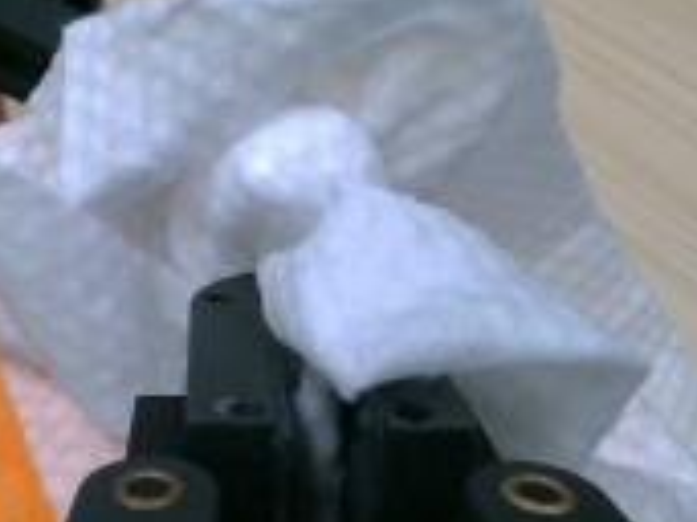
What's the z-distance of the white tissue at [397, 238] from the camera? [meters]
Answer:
0.090 m
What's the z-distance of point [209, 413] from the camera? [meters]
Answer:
0.073 m
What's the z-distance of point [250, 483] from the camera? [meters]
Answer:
0.073 m
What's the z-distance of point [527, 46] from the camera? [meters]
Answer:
0.104 m
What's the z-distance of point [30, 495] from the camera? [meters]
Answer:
0.096 m
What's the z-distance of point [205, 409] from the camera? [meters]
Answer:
0.074 m
